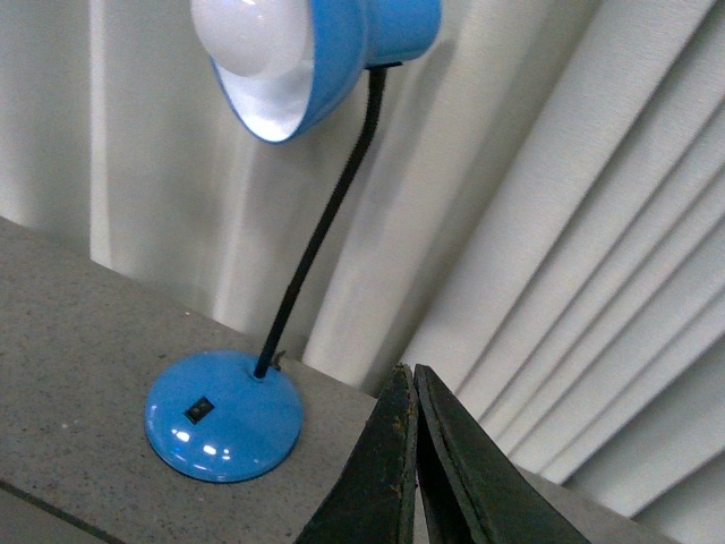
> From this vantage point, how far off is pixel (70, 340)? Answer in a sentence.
Pixel (70, 340) appears at a camera distance of 42.8 cm.
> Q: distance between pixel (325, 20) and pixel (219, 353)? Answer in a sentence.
A string stretched from pixel (325, 20) to pixel (219, 353) would measure 34.4 cm.
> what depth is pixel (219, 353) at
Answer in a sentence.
In this image, the depth of pixel (219, 353) is roughly 45.4 cm.
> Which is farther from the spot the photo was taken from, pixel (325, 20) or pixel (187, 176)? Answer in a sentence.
Of pixel (325, 20) and pixel (187, 176), the one with the larger depth is pixel (187, 176).
